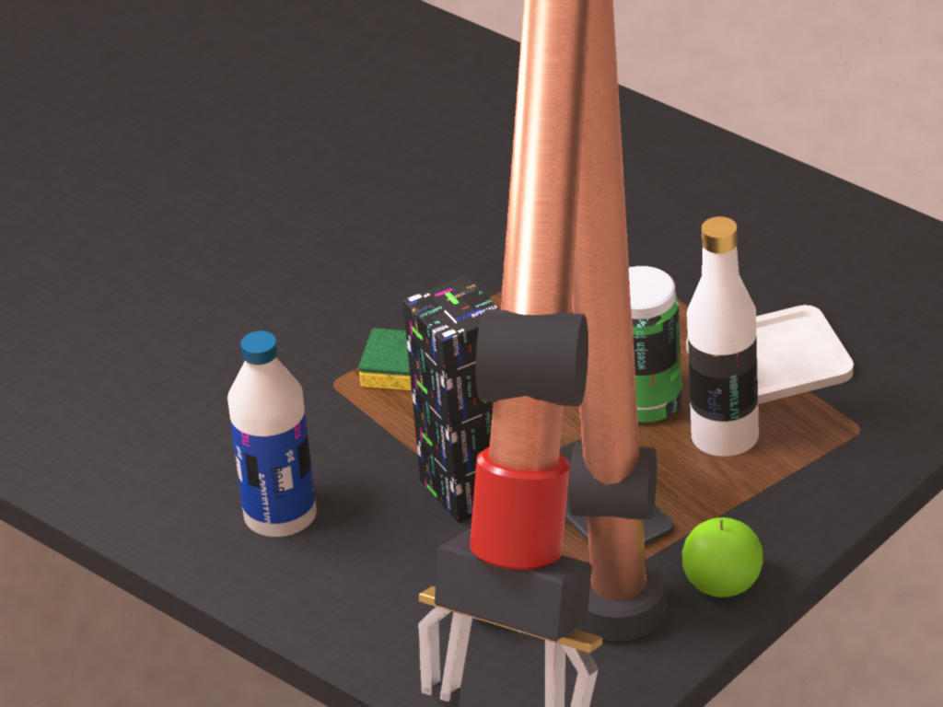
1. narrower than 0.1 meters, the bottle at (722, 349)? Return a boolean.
true
